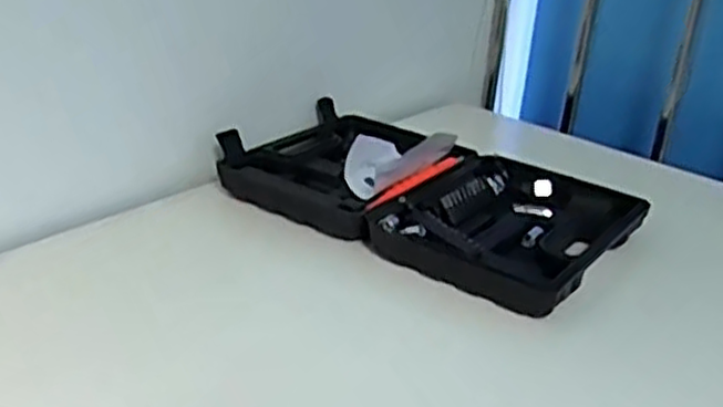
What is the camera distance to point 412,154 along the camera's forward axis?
74.2 centimetres

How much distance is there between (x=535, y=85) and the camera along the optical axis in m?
1.15

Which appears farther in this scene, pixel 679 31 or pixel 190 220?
pixel 679 31

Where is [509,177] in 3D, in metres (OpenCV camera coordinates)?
(0.143, -0.025, 0.788)

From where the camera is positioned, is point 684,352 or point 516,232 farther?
point 684,352

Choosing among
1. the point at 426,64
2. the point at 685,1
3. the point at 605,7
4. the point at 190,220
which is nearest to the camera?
the point at 190,220

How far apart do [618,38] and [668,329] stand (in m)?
0.37

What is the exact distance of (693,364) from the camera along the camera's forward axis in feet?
3.41

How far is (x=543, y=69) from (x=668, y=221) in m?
0.30

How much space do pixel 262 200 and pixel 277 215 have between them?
19 millimetres

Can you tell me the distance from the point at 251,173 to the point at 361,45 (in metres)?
0.50

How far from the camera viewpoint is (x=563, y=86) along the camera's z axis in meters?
1.11

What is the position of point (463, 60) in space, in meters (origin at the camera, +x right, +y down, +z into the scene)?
(0.140, -0.196, 1.122)

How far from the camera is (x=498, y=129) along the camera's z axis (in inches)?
43.75

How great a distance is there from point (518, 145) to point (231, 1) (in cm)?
42.2

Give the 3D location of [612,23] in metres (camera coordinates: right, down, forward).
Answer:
(0.315, -0.225, 1.026)

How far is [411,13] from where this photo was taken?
114.4 centimetres

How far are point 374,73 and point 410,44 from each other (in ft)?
0.23

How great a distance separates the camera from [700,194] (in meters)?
0.90

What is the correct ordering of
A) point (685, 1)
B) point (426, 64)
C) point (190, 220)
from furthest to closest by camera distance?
point (426, 64) > point (685, 1) > point (190, 220)

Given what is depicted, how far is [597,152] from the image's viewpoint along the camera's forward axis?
99.4 cm

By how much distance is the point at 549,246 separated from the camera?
644 millimetres

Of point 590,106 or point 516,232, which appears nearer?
point 516,232
